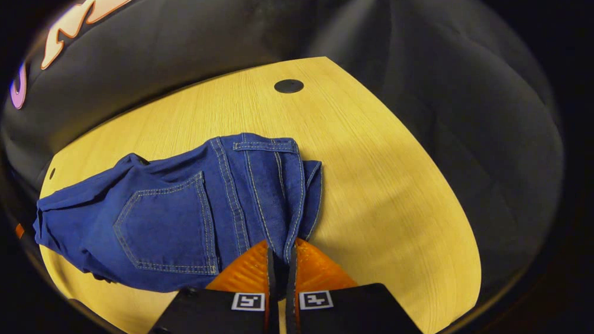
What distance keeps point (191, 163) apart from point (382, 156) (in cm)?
21.7

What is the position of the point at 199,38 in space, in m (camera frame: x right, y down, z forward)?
(-0.188, -0.291, 0.254)

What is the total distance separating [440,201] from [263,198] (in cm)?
19.2

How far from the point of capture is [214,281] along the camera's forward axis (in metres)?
0.074

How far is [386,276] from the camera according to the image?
12.7cm

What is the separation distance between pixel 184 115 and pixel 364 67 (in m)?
0.479

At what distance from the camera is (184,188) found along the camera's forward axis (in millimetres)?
173

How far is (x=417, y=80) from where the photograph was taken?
1.201ft

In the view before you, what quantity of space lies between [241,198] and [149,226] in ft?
0.343

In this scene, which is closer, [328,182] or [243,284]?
[243,284]

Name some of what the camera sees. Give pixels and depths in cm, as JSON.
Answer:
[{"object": "jeans", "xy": [210, 203], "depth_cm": 16.7}, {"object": "table", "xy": [394, 179], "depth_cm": 18.7}]

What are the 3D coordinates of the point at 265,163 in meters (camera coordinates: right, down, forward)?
(-0.029, -0.004, 0.174)

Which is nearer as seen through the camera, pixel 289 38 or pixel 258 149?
pixel 258 149

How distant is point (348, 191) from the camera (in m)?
0.183

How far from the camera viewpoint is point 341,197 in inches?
7.07

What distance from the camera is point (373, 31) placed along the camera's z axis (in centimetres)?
34.6

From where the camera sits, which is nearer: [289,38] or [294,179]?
[294,179]

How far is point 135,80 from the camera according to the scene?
258mm
